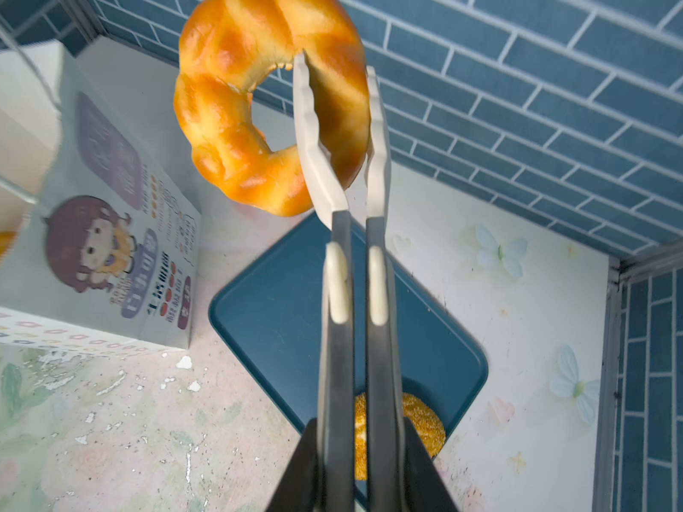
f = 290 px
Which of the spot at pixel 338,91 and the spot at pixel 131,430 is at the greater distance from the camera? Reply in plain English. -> Ranking the spot at pixel 338,91 and the spot at pixel 131,430 by depth, the farther comes out as the spot at pixel 131,430.
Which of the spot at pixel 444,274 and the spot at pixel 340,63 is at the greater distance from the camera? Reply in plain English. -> Ranking the spot at pixel 444,274 and the spot at pixel 340,63 by depth, the farther comes out as the spot at pixel 444,274.
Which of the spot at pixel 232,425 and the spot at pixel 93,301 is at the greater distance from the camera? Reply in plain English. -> Ranking the spot at pixel 232,425 and the spot at pixel 93,301 by depth, the farther comes out as the spot at pixel 232,425.
